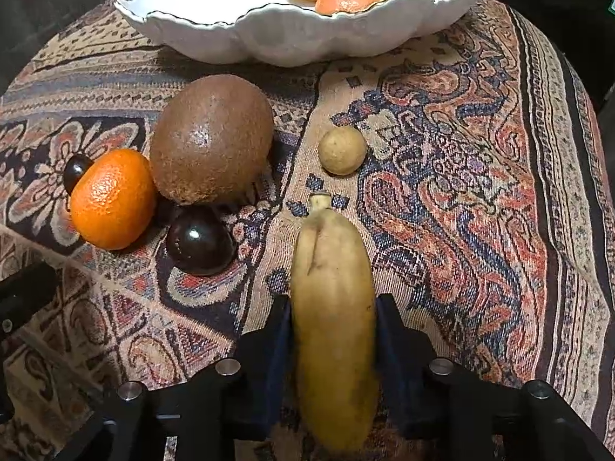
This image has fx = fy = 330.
For a two-finger grasp, how wide is the banana? Tell me briefly.
2.8 cm or so.
